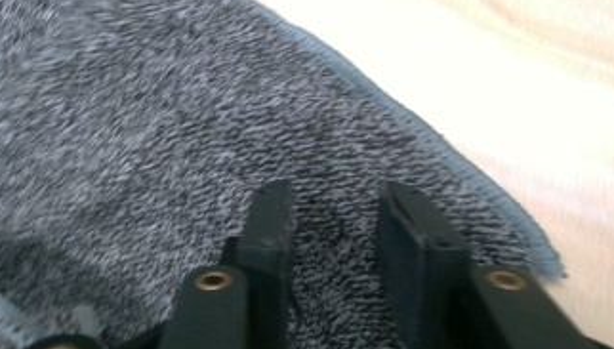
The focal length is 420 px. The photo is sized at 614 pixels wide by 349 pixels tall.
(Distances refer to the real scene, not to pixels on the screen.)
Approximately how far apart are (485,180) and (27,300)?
0.380 ft

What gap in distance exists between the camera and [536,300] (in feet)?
0.202

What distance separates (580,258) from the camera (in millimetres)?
108

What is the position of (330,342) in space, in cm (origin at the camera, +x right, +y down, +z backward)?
(0.5, 3.6, -8.7)

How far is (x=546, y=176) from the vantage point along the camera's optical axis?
11.5 centimetres

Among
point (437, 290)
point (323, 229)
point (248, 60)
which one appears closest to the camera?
point (437, 290)

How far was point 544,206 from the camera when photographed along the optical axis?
112mm

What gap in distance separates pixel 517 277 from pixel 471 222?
0.082 feet

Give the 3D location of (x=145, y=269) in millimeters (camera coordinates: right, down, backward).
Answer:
(-37, 22, -94)

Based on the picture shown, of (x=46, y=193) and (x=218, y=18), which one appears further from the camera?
(x=218, y=18)

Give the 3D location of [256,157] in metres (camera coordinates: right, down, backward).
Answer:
(-0.012, -0.004, -0.102)

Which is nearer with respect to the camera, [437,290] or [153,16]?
[437,290]

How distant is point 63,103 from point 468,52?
11.9 centimetres

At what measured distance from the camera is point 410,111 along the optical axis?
0.399ft

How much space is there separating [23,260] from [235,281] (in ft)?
0.206

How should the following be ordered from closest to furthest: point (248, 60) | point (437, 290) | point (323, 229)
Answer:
point (437, 290), point (323, 229), point (248, 60)

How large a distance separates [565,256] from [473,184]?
0.035m

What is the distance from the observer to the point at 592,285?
10.6cm

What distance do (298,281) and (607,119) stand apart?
0.325 ft

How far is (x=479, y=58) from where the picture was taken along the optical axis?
5.01 inches

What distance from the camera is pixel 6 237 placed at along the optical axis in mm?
98

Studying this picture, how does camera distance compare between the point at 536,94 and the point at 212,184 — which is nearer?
the point at 212,184

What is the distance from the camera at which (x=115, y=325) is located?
0.298ft
